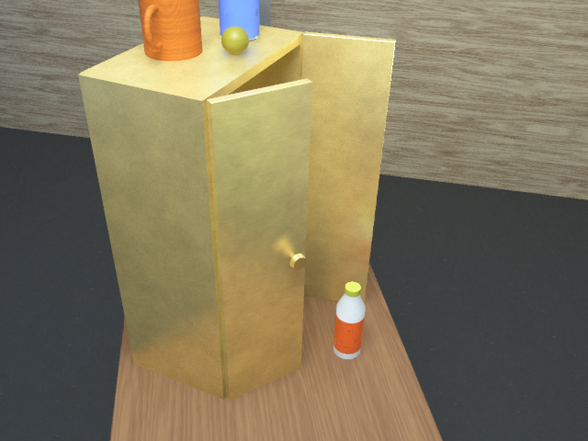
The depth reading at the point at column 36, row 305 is 268.4 centimeters.
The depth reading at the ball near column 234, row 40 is 89.6 centimeters.
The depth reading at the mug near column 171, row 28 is 87.0 centimeters.
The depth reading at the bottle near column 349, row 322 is 114.6 centimeters.
